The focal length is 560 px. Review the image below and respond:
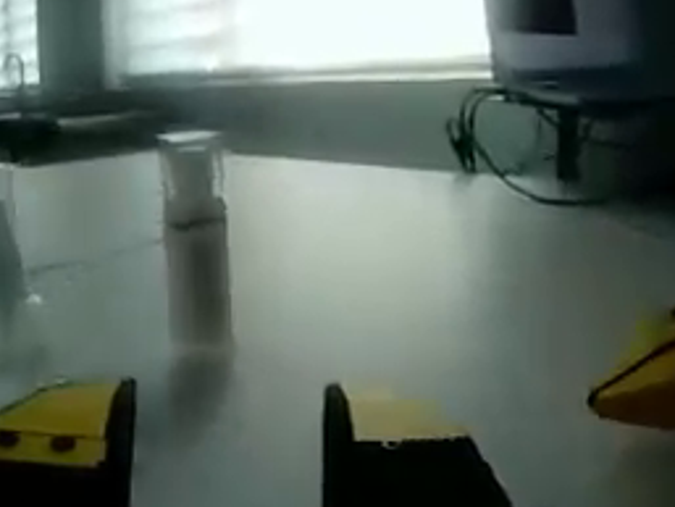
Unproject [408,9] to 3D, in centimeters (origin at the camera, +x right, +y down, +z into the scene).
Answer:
(19.9, -59.7, 130.4)

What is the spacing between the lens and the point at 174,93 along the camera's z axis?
5.991 feet

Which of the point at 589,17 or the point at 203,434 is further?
the point at 589,17

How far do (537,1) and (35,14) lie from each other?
2540 millimetres

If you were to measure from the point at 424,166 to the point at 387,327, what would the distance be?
1.09 meters

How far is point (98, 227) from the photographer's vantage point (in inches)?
22.07

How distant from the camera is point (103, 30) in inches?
78.27

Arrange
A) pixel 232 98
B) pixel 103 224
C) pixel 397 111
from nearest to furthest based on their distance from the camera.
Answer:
pixel 103 224 < pixel 397 111 < pixel 232 98

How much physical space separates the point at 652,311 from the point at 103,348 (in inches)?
13.58

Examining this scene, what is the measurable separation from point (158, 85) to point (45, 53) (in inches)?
37.80

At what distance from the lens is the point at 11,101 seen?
250.5cm

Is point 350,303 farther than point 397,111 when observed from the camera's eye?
No

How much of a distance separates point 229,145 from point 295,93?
1.057 feet

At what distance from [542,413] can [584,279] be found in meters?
0.19

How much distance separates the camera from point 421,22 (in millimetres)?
1297

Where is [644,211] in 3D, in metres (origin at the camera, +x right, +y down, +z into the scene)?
(0.357, -0.028, 0.572)

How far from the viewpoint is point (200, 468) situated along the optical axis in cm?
20.6

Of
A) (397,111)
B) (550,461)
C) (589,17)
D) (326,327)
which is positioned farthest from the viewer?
(397,111)

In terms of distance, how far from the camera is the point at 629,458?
0.655ft

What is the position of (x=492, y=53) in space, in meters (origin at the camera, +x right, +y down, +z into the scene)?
(0.264, -0.307, 0.845)

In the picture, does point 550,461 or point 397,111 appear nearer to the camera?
point 550,461

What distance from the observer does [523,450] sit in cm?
21.6

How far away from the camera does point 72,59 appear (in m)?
2.18
